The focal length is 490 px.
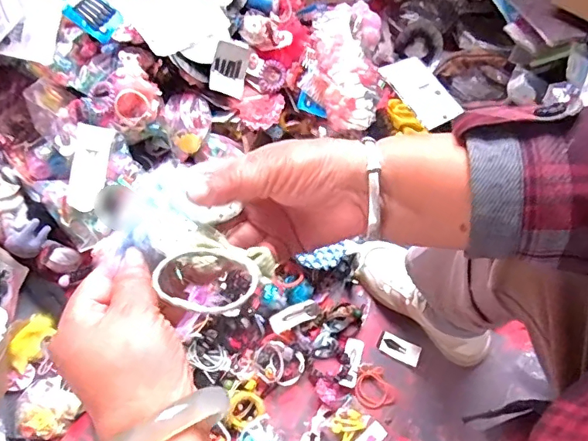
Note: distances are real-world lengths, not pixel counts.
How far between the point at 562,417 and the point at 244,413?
1.793ft

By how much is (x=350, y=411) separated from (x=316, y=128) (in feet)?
1.563

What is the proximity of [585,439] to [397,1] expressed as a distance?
0.957m

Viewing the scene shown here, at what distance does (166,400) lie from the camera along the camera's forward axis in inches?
9.24

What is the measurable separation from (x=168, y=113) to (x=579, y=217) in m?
0.672

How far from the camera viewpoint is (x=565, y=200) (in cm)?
27.6

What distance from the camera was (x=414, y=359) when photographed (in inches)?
30.05

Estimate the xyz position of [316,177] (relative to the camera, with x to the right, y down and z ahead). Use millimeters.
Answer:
(14, -26, 297)

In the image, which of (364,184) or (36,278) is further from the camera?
(36,278)

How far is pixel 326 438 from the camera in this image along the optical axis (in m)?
0.710

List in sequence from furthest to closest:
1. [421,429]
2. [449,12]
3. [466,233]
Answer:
[449,12] → [421,429] → [466,233]

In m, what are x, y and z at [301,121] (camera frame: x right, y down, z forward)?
(0.014, -0.181, 0.903)

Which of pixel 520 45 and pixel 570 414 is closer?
pixel 570 414

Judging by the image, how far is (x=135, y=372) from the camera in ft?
0.770

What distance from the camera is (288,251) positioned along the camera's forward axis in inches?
13.33

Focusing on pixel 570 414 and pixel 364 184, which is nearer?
pixel 570 414

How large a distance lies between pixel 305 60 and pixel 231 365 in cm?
53.4

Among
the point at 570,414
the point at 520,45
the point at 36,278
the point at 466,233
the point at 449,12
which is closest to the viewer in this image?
the point at 570,414

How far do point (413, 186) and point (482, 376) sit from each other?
0.574 metres

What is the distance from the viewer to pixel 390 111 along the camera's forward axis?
0.844 metres

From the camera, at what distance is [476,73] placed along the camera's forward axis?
37.72 inches

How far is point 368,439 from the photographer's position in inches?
28.09

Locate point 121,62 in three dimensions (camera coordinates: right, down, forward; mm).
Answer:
(-278, -255, 792)
